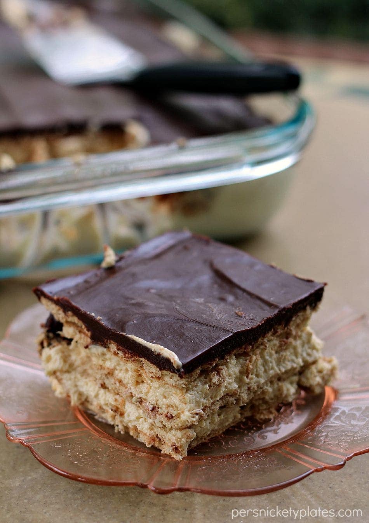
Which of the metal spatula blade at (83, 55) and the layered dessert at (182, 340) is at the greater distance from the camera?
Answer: The metal spatula blade is farther.
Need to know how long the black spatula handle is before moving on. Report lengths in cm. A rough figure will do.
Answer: Best guess, 9 cm.
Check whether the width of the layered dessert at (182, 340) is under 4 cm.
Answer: No
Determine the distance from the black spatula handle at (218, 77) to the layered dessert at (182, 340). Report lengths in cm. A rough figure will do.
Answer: Around 24 cm.
